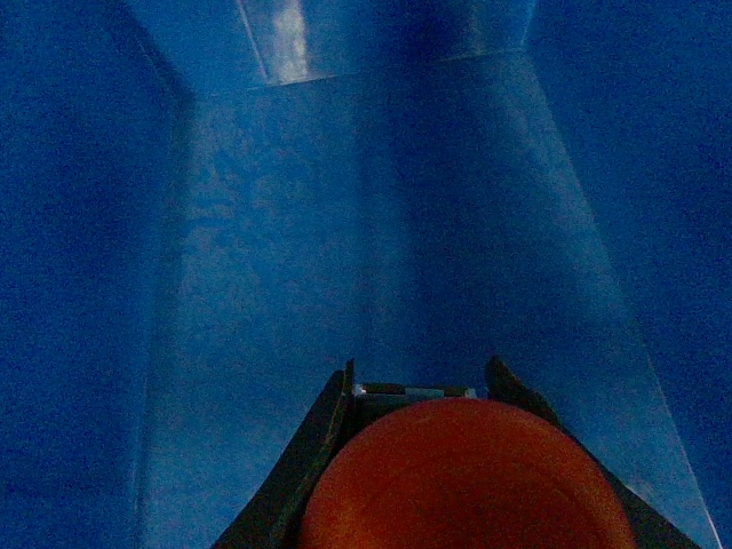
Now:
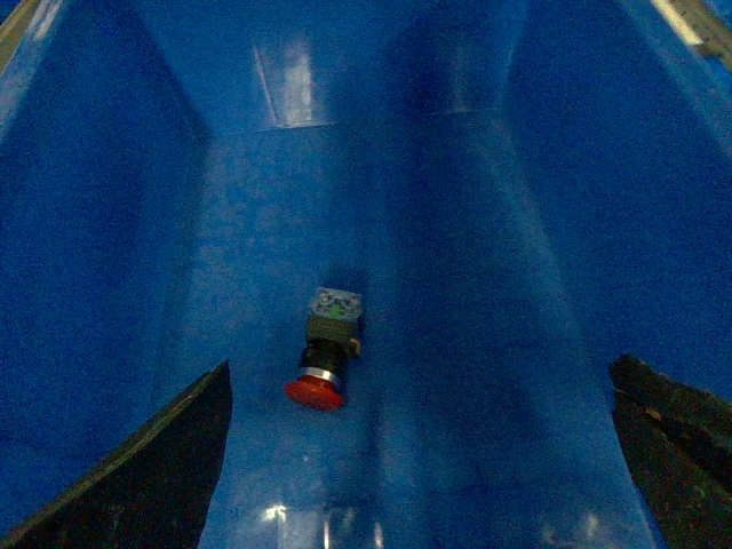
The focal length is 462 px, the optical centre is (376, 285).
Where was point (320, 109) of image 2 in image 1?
[316, 60]
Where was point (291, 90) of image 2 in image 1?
[281, 39]
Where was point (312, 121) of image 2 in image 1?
[308, 75]
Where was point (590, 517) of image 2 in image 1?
hidden
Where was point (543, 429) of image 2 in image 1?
[587, 429]
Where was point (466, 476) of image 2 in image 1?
hidden
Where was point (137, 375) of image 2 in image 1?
[127, 383]
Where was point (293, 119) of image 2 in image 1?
[286, 74]
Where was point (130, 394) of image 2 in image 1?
[121, 405]
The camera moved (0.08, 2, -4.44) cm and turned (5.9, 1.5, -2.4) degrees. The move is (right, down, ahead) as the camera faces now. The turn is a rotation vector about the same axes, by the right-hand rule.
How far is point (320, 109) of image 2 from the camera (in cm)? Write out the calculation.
In image 1: (316, 60)
Lens distortion: small
Without the rotation = (316, 60) rotated by (-5.9, -1.5, 2.4) degrees = (315, 113)
Disparity in x = 315 - 320 = -5 px, too small to triangulate
Depth: about 45.0 cm
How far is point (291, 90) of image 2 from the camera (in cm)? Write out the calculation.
In image 1: (281, 39)
Lens distortion: small
Without the rotation = (281, 39) rotated by (-5.9, -1.5, 2.4) degrees = (282, 92)
Disparity in x = 282 - 291 = -9 px, too small to triangulate
Depth: about 43.3 cm
